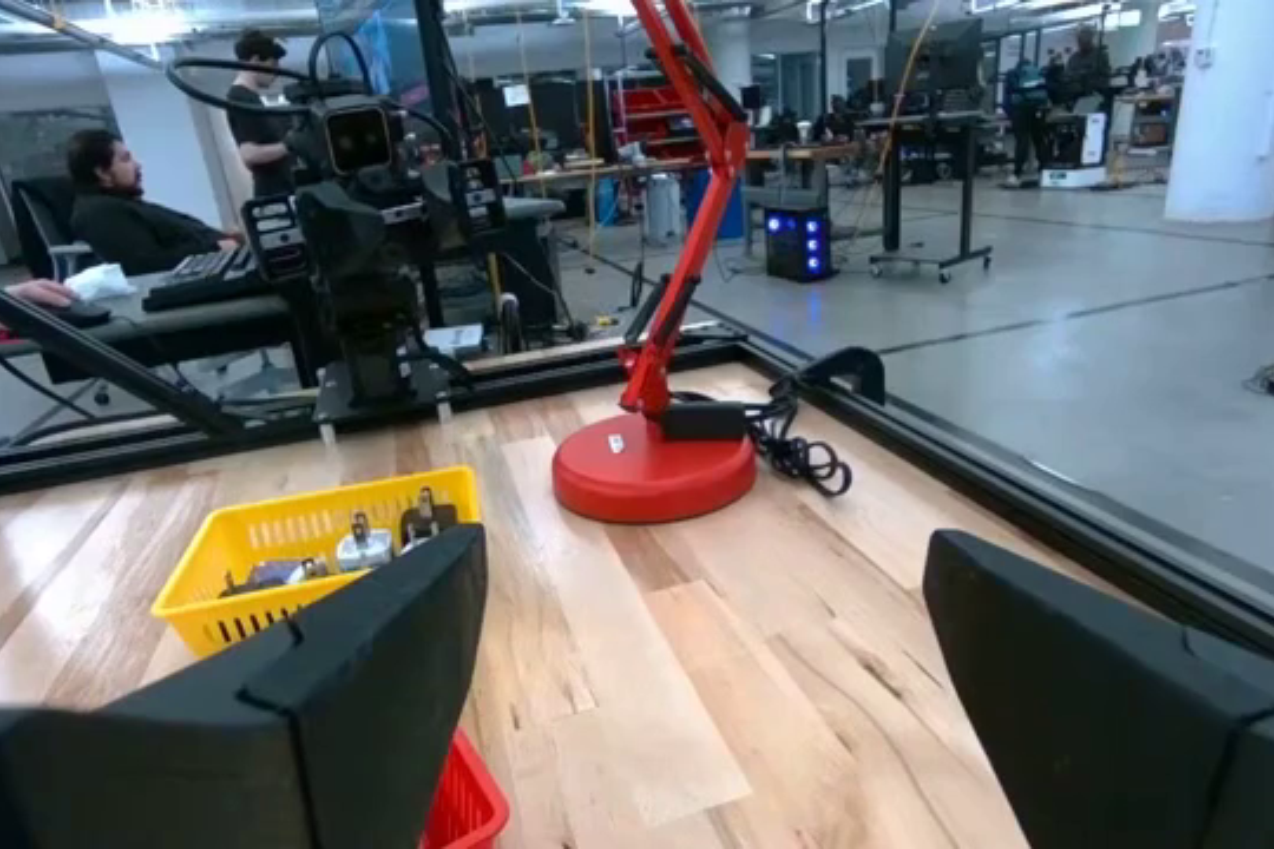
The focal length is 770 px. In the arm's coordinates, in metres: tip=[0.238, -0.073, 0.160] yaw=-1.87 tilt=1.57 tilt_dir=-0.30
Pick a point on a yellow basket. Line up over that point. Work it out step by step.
Yellow basket: at (289, 529)
Going straight down, the gripper lands: below the picture
Offset right in the picture ≈ -0.233 m
Offset up in the picture ≈ 0.312 m
Picture right, in the arm's axes = (cos(yaw), sin(yaw)) = (cos(-1.87), sin(-1.87)) = (-0.295, -0.956)
Picture up, in the arm's axes = (-sin(yaw), cos(yaw)) = (0.956, -0.295)
Move = offset right × picture right + offset up × picture up = -0.233 × (-0.295, -0.956) + 0.312 × (0.956, -0.295) = (0.367, 0.131) m
Goal = tip + move = (0.238, -0.073) + (0.367, 0.131) = (0.605, 0.058) m
Distance to move = √(0.367² + 0.131²) = 0.390 m
Lined up already (within 0.02 m)? 0.390 ≥ 0.02, so no
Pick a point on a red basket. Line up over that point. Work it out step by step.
Red basket: at (473, 812)
Going straight down, the gripper lands: below the picture
Offset right in the picture ≈ -0.074 m
Offset up in the picture ≈ 0.086 m
Picture right, in the arm's axes = (cos(yaw), sin(yaw)) = (cos(-1.87), sin(-1.87)) = (-0.295, -0.956)
Picture up, in the arm's axes = (-sin(yaw), cos(yaw)) = (0.956, -0.295)
Move = offset right × picture right + offset up × picture up = -0.074 × (-0.295, -0.956) + 0.086 × (0.956, -0.295) = (0.104, 0.045) m
Goal = tip + move = (0.238, -0.073) + (0.104, 0.045) = (0.342, -0.028) m
Distance to move = √(0.104² + 0.045²) = 0.113 m
Lined up already (within 0.02 m)? 0.113 ≥ 0.02, so no
